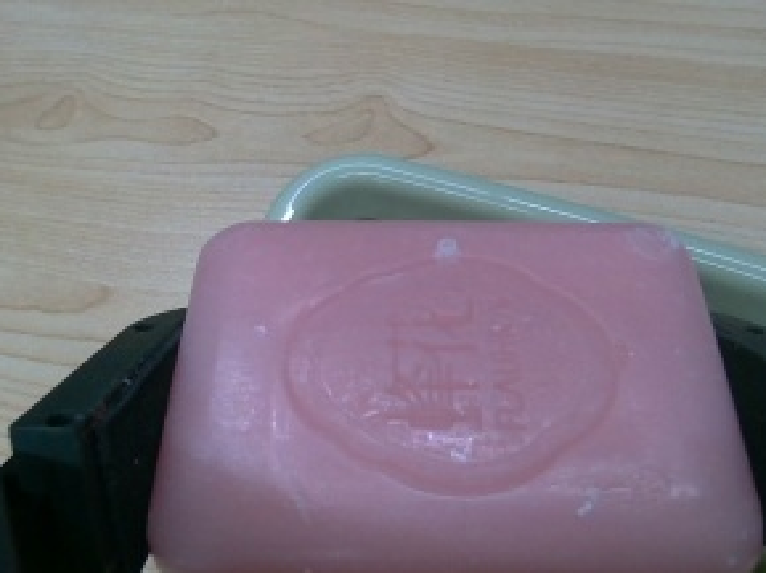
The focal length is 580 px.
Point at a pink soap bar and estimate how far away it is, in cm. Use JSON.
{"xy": [451, 428], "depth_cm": 7.2}
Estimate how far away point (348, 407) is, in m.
0.07
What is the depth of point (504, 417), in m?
0.07
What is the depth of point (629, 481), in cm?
7.0
